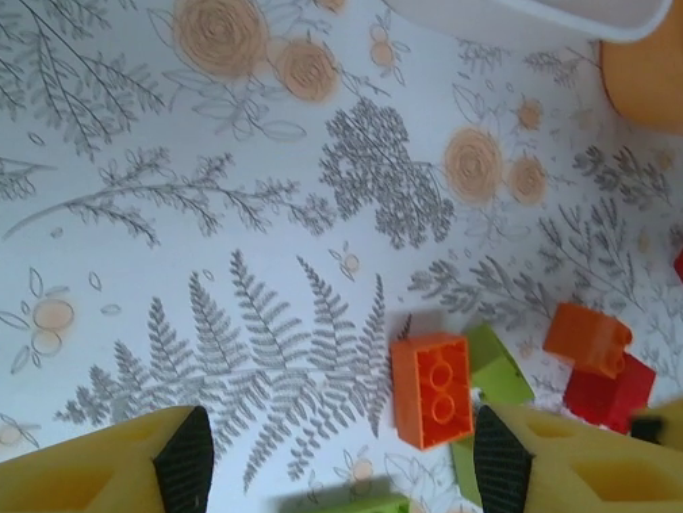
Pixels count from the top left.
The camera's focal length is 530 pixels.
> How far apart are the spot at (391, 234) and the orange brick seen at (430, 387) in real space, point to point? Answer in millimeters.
75
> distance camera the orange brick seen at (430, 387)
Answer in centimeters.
25.1
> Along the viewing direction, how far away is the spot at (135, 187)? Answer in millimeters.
201
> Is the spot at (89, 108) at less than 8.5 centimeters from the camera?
No
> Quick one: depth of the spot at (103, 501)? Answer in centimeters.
6.2
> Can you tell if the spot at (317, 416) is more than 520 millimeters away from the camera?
No
